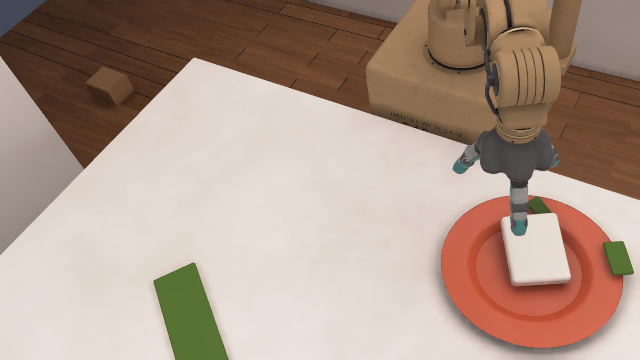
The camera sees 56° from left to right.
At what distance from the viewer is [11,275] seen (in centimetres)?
126.7

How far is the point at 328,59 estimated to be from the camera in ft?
8.729

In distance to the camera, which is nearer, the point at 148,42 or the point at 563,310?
the point at 563,310

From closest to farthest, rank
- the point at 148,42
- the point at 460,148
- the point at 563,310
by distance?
the point at 563,310 < the point at 460,148 < the point at 148,42

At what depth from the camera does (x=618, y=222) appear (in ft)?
3.678

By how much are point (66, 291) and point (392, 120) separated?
2.657 ft

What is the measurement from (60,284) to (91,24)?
2.251 m

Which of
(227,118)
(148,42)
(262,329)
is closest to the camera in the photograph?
(262,329)

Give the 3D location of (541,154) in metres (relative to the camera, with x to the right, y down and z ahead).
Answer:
(0.308, -0.035, 0.830)

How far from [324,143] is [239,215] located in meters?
0.256

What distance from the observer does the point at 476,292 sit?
1.061m

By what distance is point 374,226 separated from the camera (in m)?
1.200

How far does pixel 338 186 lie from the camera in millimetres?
1277

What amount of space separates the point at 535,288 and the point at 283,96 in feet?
2.442

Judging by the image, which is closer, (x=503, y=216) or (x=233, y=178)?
(x=503, y=216)

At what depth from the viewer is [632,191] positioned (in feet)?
6.585

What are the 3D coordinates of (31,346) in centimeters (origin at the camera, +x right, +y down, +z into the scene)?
(-55.8, 32.2, 115.5)

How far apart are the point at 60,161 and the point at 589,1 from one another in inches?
76.24

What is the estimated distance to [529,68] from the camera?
2.356 ft

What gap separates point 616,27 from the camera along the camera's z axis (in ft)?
7.154

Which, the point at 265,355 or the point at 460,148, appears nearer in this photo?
the point at 265,355

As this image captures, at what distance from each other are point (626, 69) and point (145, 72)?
2.062m

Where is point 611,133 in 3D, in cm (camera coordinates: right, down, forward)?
(105.8, -16.9, 216.8)
